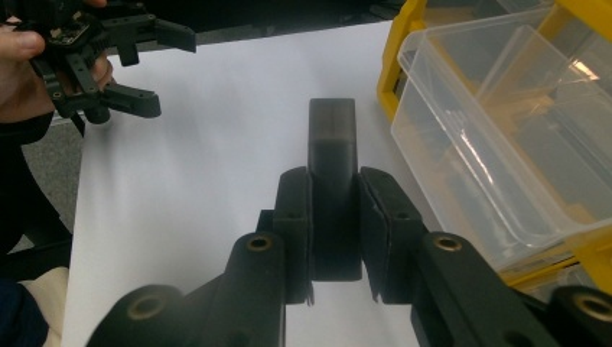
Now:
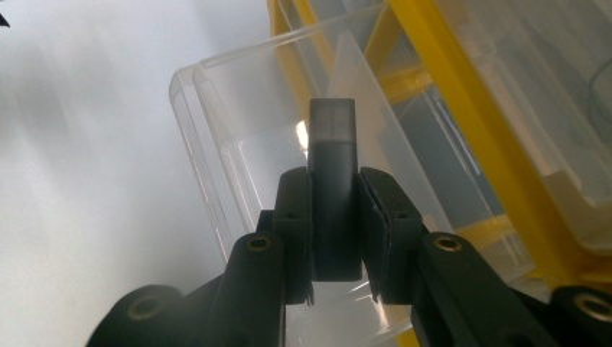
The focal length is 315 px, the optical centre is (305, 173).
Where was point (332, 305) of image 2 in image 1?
hidden
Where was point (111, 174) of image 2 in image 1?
[233, 181]
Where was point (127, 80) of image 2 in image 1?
[252, 110]
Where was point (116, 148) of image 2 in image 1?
[239, 160]
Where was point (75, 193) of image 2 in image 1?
[201, 193]
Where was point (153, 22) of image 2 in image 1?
[275, 71]
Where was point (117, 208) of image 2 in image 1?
[236, 210]
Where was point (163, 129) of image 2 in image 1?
[281, 149]
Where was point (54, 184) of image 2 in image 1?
[183, 184]
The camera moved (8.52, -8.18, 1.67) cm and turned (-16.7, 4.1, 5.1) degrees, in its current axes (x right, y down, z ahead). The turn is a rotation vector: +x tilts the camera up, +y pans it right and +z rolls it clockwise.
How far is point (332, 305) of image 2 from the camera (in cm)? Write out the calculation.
Match in image 1: hidden, so can't triangulate
Depth ~ 28.5 cm
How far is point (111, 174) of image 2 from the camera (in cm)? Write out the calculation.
Match in image 1: (233, 181)
Lens distortion: small
With the camera's turn undone = (233, 181) rotated by (16.7, -4.1, -5.1) degrees = (203, 94)
Disparity in x = 203 - 111 = 92 px
Pixels from centre = 203 - 305 = -102 px
Depth = (focal length * move right - pixels from centre * move ahead) / disparity = (315 * 8.52 - (-102) * 1.67) / 92 = (2683.8 - (-170.34)) / 92 = 2854.14 / 92 = 31.0 cm
